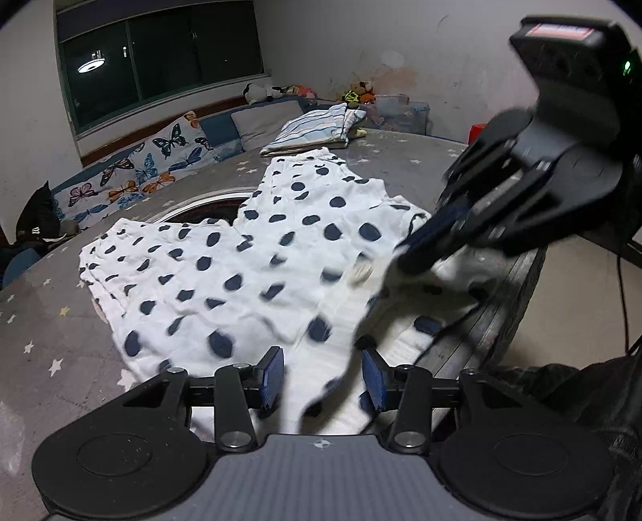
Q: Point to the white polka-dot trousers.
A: [249, 256]
